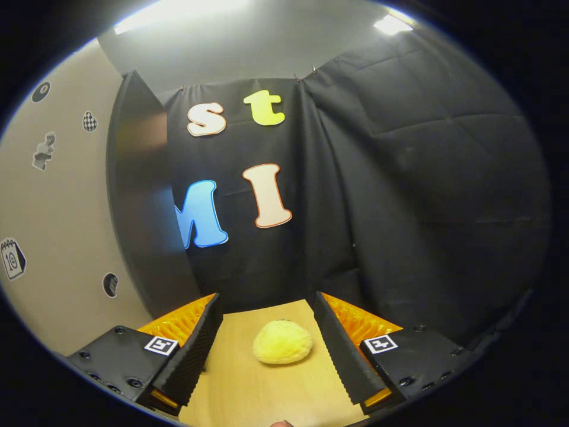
Prompt: Camera distance of the spot at pixel <311, 206>? Roughly is fine. Say it as you would aloud.
Response: Eight hundred eighty-three millimetres.

Prompt: From where this photo was taken, how far away is the spot at pixel <299, 354>? Roughly is fine. Say it as you would aloud.
Response: Three hundred seventy-two millimetres.

Prompt: farther from camera: the spot at pixel <379, 131> or the spot at pixel <233, 311>?
Response: The spot at pixel <233, 311>.

Prompt: which one closer to camera, the spot at pixel <207, 185> or the spot at pixel <115, 257>?
Response: The spot at pixel <115, 257>.

Prompt: In this picture, how far from the camera is the spot at pixel <176, 229>? Roughly is fine. Say it as you would aloud.
Response: Five hundred forty-seven millimetres.

